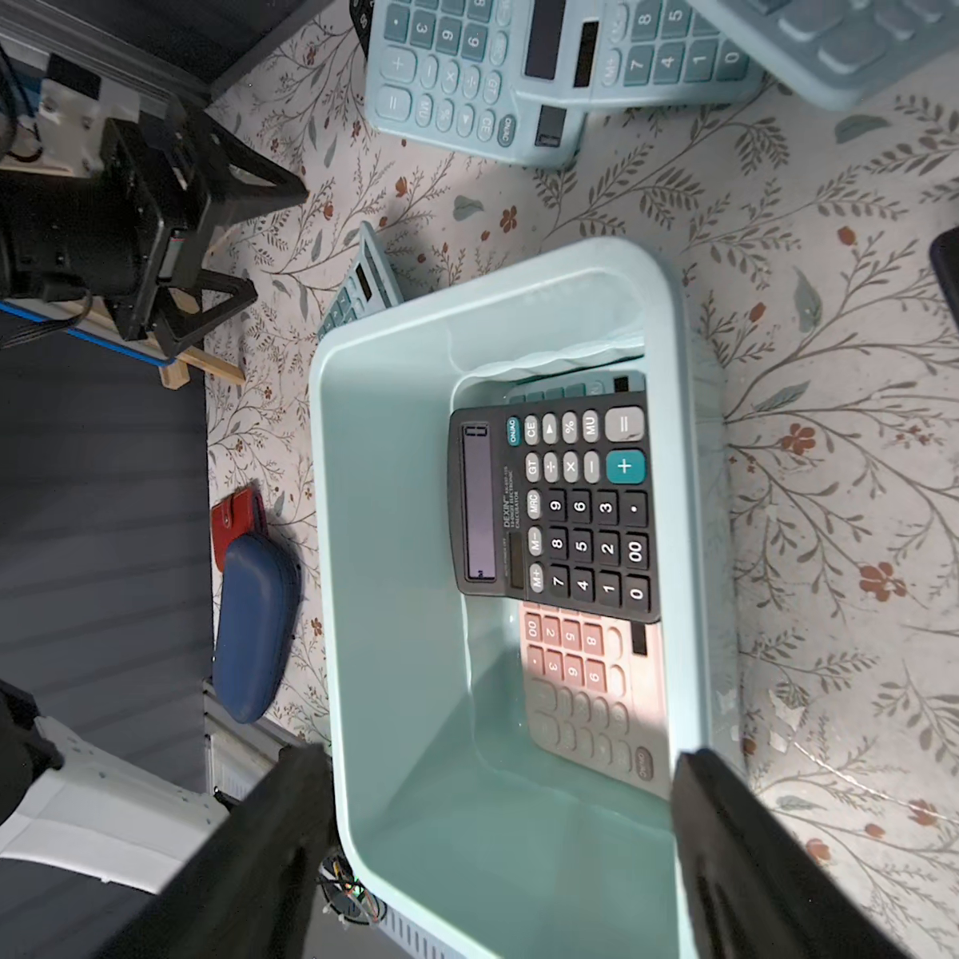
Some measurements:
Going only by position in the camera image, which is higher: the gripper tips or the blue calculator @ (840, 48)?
the blue calculator @ (840, 48)

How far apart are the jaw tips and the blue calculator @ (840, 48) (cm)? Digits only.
26.4

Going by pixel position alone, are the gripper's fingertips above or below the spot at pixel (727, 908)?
above

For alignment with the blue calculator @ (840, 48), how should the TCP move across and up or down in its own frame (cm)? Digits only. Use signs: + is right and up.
12.7, 13.1

